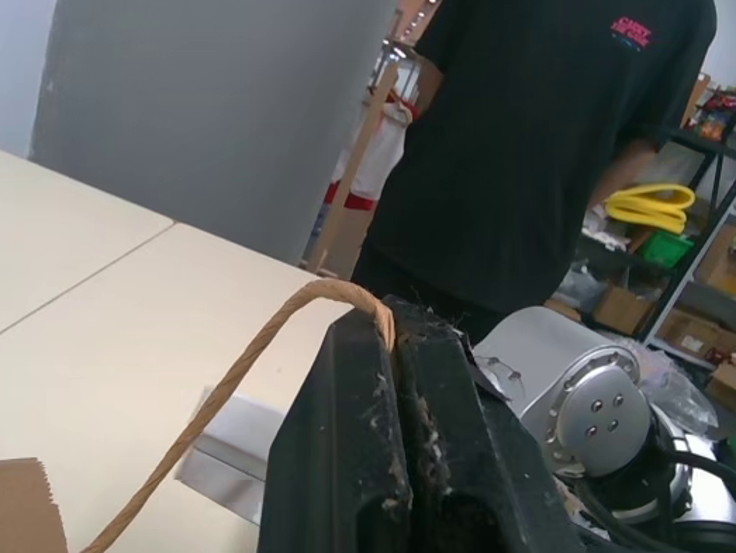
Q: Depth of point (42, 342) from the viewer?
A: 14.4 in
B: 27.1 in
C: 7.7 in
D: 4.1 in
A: A: 14.4 in
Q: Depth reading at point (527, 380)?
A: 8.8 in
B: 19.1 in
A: A: 8.8 in
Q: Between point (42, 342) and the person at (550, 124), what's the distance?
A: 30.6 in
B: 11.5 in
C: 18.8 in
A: A: 30.6 in
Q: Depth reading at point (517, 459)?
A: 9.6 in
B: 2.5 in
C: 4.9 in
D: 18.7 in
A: B: 2.5 in
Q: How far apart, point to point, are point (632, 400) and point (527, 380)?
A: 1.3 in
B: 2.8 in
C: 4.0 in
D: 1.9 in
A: D: 1.9 in
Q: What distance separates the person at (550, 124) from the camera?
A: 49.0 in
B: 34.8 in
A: B: 34.8 in
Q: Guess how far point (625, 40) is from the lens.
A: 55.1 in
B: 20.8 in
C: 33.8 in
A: C: 33.8 in
